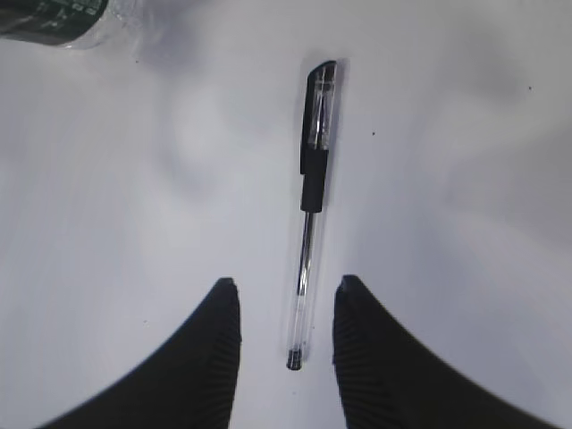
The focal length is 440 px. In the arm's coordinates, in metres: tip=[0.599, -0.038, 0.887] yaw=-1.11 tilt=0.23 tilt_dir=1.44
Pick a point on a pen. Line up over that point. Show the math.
Pen: pixel (313, 179)
Going straight down, the gripper lands at: (315, 197)
Error right in the picture ≈ -0.001 m
Error up in the picture ≈ 0.008 m
Picture right, in the arm's axes = (cos(yaw), sin(yaw)) = (cos(-1.11), sin(-1.11)) = (0.445, -0.896)
Picture up, in the arm's axes = (-sin(yaw), cos(yaw)) = (0.896, 0.445)
Move = error right · picture right + error up · picture up = -0.001 · (0.445, -0.896) + 0.008 · (0.896, 0.445) = (0.007, 0.004) m
New position = tip + move = (0.599, -0.038) + (0.007, 0.004) = (0.606, -0.034) m
Distance to move = √(0.007² + 0.004²) = 0.008 m
Lined up before the move (within 0.02 m)? 0.008 < 0.02, so yes
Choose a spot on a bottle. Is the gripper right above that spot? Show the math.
Bottle: pixel (54, 18)
Going straight down, the gripper lands at: (315, 197)
Error right in the picture ≈ -0.099 m
Error up in the picture ≈ 0.076 m
Picture right, in the arm's axes = (cos(yaw), sin(yaw)) = (cos(-1.11), sin(-1.11)) = (0.445, -0.896)
Picture up, in the arm's axes = (-sin(yaw), cos(yaw)) = (0.896, 0.445)
Move = error right · picture right + error up · picture up = -0.099 · (0.445, -0.896) + 0.076 · (0.896, 0.445) = (0.024, 0.123) m
New position = tip + move = (0.599, -0.038) + (0.024, 0.123) = (0.623, 0.085) m
Distance to move = √(0.024² + 0.123²) = 0.125 m
Lined up (within 0.02 m)? 0.125 ≥ 0.02, so no
